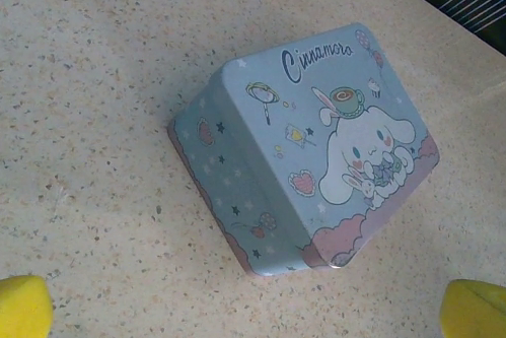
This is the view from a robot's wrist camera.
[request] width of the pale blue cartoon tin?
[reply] 12.7 cm
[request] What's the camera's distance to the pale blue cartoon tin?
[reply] 22.8 cm
